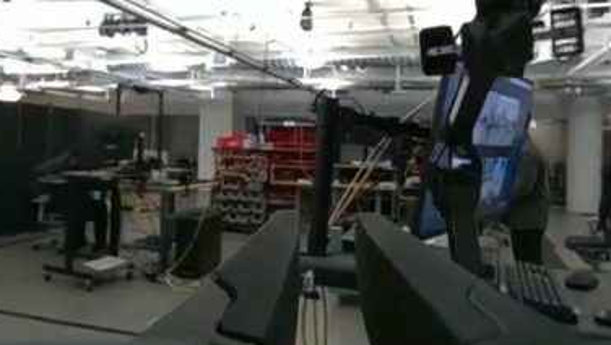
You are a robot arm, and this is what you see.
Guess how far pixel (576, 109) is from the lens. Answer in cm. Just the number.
512.1
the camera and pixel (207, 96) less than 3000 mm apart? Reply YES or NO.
NO
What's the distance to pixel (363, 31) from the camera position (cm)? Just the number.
533.0
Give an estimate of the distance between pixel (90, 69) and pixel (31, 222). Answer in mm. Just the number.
1613
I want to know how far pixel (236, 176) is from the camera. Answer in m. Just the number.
5.231
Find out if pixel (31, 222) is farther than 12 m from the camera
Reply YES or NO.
NO
